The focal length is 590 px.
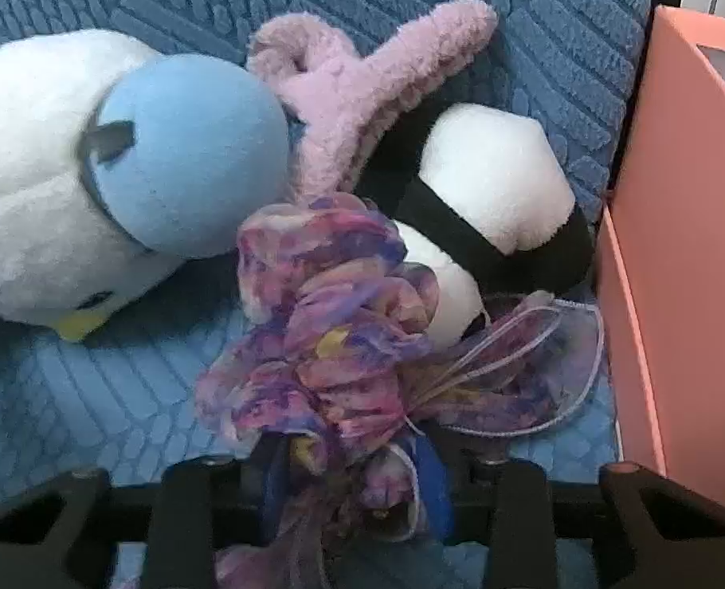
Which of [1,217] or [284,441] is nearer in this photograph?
[284,441]

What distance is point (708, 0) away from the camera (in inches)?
31.75

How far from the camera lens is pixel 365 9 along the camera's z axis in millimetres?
178

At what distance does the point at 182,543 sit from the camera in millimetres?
69

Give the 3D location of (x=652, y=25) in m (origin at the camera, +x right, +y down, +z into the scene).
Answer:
(0.099, -0.093, 0.172)

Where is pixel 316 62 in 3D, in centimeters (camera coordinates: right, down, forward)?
(-1.5, -7.9, 19.1)

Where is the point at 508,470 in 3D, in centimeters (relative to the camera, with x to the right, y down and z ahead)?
(2.4, 2.9, 9.2)

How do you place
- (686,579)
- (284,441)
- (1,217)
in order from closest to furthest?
1. (686,579)
2. (284,441)
3. (1,217)

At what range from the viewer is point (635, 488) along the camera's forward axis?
3.21 inches

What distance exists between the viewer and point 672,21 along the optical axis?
0.159 meters

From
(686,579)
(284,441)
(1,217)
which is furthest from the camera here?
(1,217)

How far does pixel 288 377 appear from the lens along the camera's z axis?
129 millimetres

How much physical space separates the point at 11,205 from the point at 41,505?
130mm

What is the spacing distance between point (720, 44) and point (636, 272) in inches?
3.61

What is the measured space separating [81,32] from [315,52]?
85 mm

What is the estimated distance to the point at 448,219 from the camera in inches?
7.47

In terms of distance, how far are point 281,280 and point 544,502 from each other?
85 mm

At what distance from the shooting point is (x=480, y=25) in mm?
174

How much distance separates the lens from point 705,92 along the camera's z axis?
142 mm

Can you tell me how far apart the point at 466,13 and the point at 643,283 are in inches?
4.34

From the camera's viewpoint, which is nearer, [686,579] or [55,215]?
[686,579]

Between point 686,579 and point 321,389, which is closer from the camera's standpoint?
point 686,579

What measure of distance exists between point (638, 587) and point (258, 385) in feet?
0.301
